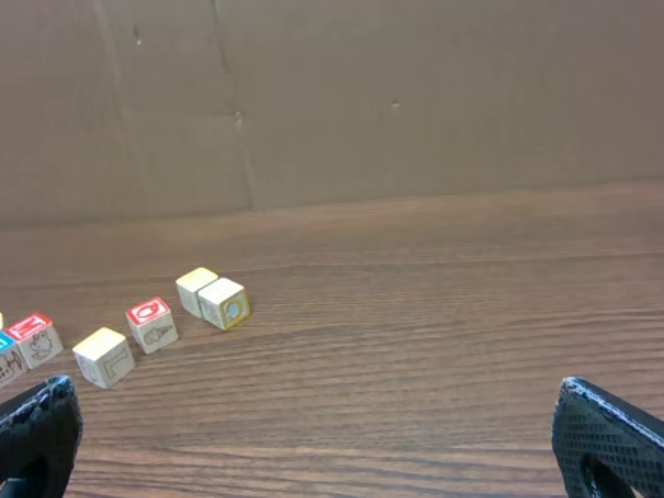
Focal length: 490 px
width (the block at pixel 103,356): 4.1 cm
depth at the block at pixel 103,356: 36.8 cm
